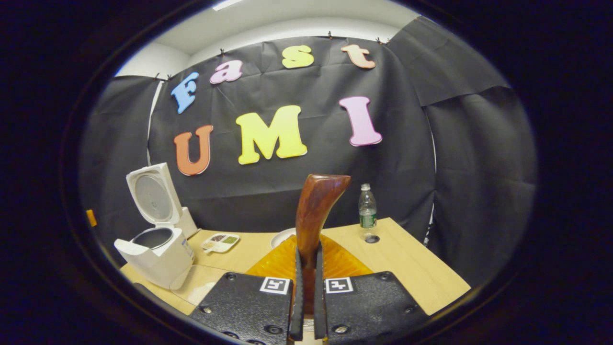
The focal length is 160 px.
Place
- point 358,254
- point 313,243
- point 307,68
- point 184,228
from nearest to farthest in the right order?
point 313,243, point 358,254, point 184,228, point 307,68

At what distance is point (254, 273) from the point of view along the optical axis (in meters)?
0.076

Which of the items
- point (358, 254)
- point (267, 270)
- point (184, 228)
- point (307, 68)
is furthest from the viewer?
point (307, 68)

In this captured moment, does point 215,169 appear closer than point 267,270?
No

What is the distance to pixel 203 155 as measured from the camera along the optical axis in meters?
0.715

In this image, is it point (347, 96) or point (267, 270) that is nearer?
point (267, 270)

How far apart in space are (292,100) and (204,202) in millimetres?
820

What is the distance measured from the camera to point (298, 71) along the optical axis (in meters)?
0.706

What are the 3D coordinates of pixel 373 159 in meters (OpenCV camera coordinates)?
(0.347, -0.093, 0.751)

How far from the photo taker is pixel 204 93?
0.675m

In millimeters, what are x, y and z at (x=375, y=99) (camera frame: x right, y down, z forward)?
(379, -478, 704)

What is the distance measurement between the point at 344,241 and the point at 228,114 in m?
0.907

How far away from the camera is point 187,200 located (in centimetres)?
70.6

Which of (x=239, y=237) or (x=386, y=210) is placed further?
(x=386, y=210)

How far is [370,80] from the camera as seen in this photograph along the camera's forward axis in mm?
692

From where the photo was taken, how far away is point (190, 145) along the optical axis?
2.295 feet

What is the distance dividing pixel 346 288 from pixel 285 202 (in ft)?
2.419

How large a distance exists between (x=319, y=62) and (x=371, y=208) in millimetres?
959

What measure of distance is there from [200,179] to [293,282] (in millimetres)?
886

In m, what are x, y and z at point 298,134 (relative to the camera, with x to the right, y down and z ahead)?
(-0.046, -0.230, 0.753)

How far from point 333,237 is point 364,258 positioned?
176 mm

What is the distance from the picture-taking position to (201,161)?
2.348 feet

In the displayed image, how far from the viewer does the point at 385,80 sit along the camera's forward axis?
0.679 metres
